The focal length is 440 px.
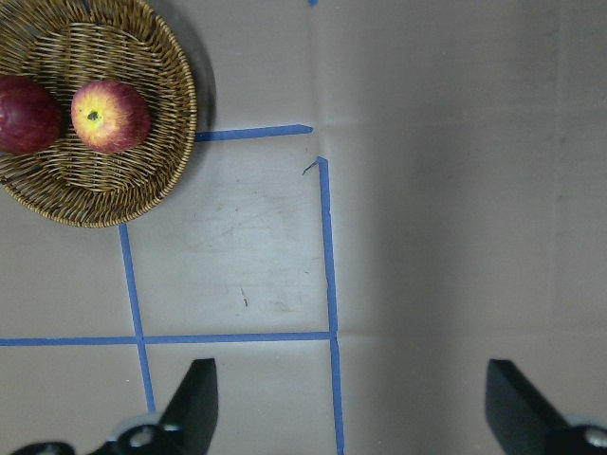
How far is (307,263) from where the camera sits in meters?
0.497

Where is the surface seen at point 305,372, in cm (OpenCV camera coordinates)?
(0.0, 17.0, 52.4)

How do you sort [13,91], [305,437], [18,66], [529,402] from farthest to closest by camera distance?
[305,437] > [18,66] > [13,91] > [529,402]

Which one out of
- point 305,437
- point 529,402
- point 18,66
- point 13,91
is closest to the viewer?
point 529,402

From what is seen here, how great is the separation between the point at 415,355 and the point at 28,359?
48.2 centimetres

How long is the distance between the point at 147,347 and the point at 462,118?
44.6 cm

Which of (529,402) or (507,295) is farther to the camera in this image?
(507,295)

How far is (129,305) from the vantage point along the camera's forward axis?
52.8cm

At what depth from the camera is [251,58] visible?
457 mm

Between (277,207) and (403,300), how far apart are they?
176mm

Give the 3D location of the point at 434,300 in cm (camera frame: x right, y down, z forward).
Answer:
(14.3, 8.0, 49.1)

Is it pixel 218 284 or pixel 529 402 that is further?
pixel 218 284

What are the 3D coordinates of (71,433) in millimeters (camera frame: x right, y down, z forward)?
(-308, 269, 575)

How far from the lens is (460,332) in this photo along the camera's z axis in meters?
0.495

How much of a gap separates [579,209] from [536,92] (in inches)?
5.10

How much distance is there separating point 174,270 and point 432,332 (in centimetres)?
30.6

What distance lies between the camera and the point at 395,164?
1.524 feet

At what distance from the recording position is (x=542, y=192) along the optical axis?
455 mm

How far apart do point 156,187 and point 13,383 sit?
343 millimetres

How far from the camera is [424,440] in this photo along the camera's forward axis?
0.527 metres

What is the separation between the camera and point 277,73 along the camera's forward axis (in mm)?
458

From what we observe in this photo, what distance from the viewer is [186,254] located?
509mm

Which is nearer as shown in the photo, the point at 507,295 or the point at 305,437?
the point at 507,295
